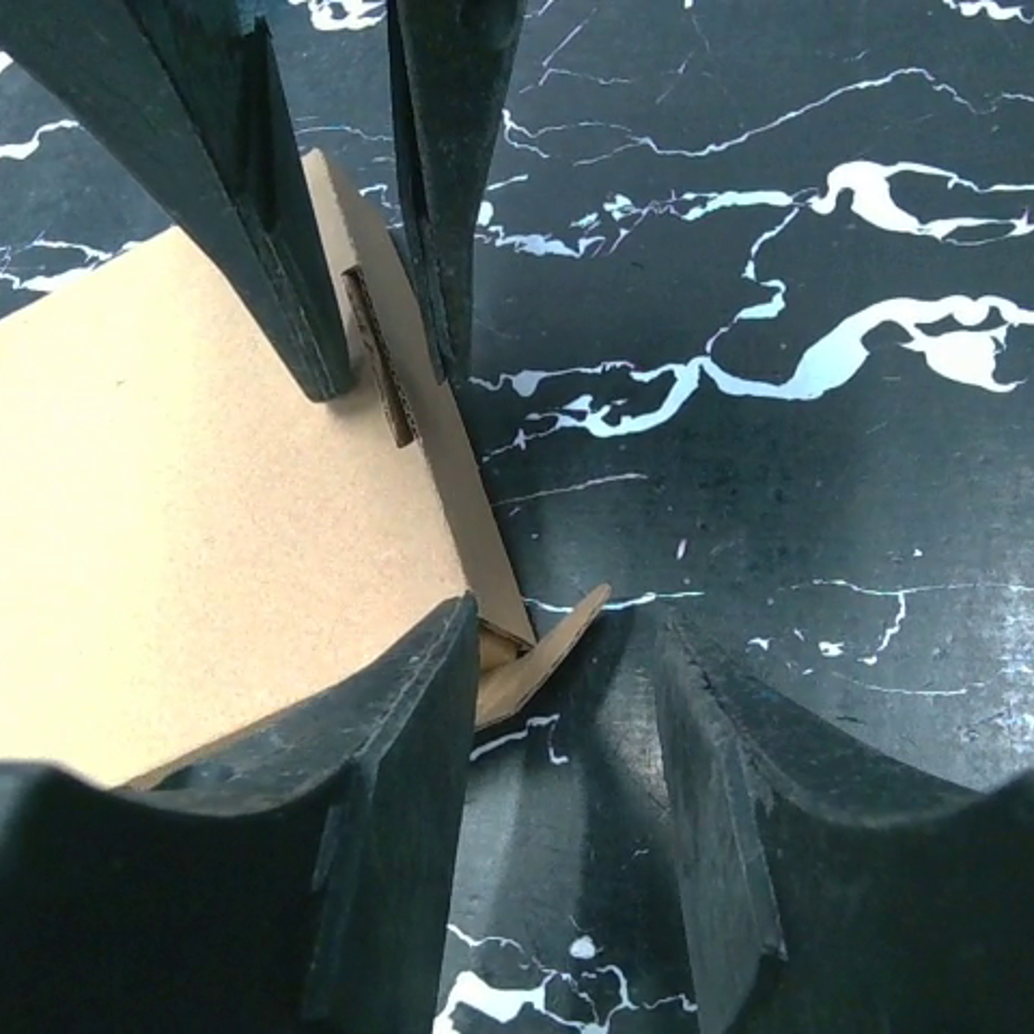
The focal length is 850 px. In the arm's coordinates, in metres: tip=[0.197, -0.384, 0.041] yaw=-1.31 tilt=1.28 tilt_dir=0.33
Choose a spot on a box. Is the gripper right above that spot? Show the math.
Box: at (160, 548)
Where the gripper would land: (596, 665)
Offset right in the picture ≈ -0.084 m
Offset up in the picture ≈ 0.020 m
Picture right, in the arm's axes = (cos(yaw), sin(yaw)) = (cos(-1.31), sin(-1.31)) = (0.258, -0.966)
Picture up, in the arm's axes = (-sin(yaw), cos(yaw)) = (0.966, 0.258)
Move = offset right × picture right + offset up × picture up = -0.084 × (0.258, -0.966) + 0.020 × (0.966, 0.258) = (-0.002, 0.086) m
New position = tip + move = (0.197, -0.384) + (-0.002, 0.086) = (0.195, -0.298) m
Length of the move = √((-0.002)² + 0.086²) = 0.086 m
Lined up (within 0.02 m)? 0.086 ≥ 0.02, so no
